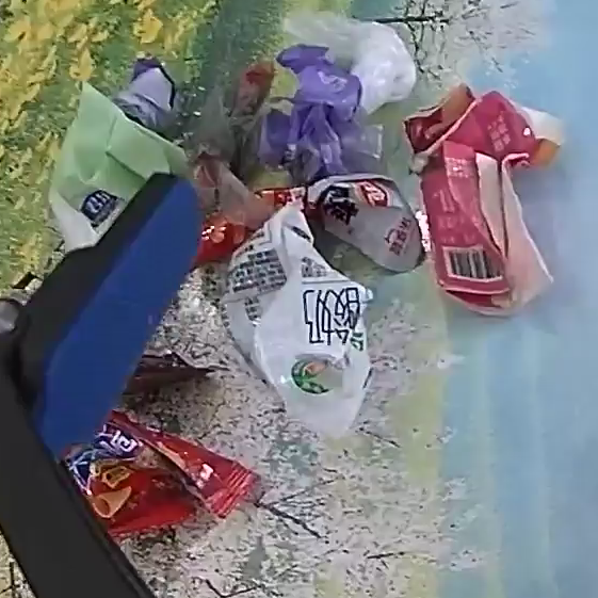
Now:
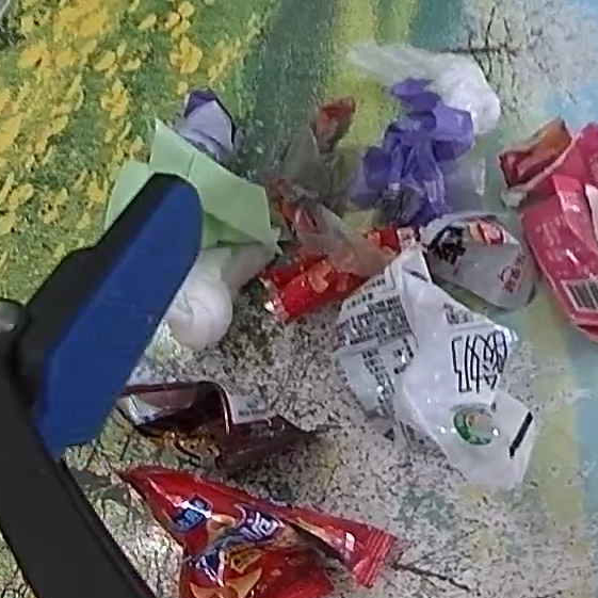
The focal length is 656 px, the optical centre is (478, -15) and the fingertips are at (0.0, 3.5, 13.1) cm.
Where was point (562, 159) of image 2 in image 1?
[457, 126]
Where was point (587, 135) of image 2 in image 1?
[486, 103]
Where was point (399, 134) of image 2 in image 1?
[298, 98]
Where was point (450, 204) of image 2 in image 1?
[347, 166]
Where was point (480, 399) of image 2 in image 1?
[329, 351]
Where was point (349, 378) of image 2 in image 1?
[230, 323]
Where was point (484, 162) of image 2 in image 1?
[382, 127]
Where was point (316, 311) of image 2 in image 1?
[217, 261]
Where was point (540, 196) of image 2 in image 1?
[437, 162]
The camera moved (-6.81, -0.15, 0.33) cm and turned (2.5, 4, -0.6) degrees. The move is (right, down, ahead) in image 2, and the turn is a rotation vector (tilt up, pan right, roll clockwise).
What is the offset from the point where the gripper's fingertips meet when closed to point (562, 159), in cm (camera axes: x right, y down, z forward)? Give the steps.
In image 1: (457, 126)
Lens distortion: small
Without the rotation = (457, 126) rotated by (-2.5, -4, 0.6) degrees = (409, 157)
Disparity in x = 409 - 562 = -153 px
Pixels from centre = 409 - 478 = -69 px
Depth = (focal length * move right - pixels from centre * move ahead) / disparity = (656 * (-6.81) - (-69) * 0.33) / (-153) = (-4467.36 - (-22.77)) / (-153) = -4444.59 / (-153) = 29.0 cm
Right of the camera ~ 3.8 cm
Down from the camera ~ 7.9 cm
Offset = (right, down, depth) - fingertips = (3.8, 7.9, 29.0) - (0.0, 3.5, 13.1) = (3.8, 4.4, 15.9) cm
Between the fingers? no
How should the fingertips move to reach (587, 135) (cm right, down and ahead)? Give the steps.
In image 1: (486, 103)
Lens distortion: small
Without the rotation = (486, 103) rotated by (-2.5, -4, 0.6) degrees = (439, 133)
Disparity in x = 439 - 587 = -148 px
Pixels from centre = 439 - 478 = -39 px
Depth = (focal length * move right - pixels from centre * move ahead) / disparity = (656 * (-6.81) - (-39) * 0.33) / (-148) = (-4467.36 - (-12.87)) / (-148) = -4454.49 / (-148) = 30.1 cm
Right of the camera ~ 5.2 cm
Down from the camera ~ 7.1 cm
Offset = (right, down, depth) - fingertips = (5.2, 7.1, 30.1) - (0.0, 3.5, 13.1) = (5.2, 3.6, 17.0) cm
Between the fingers? no
